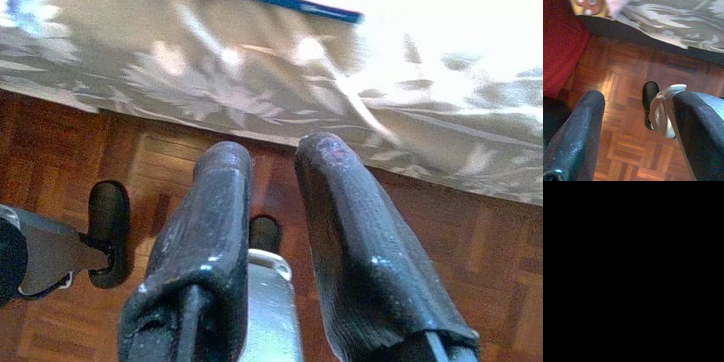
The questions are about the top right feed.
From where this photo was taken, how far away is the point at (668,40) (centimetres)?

approximately 42.6 cm

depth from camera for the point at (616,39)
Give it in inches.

approximately 24.5 in

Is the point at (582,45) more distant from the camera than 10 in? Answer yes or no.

yes

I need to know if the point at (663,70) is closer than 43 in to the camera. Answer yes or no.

yes

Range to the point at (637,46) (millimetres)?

approximately 637 mm

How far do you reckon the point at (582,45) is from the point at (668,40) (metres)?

approximately 0.335 m

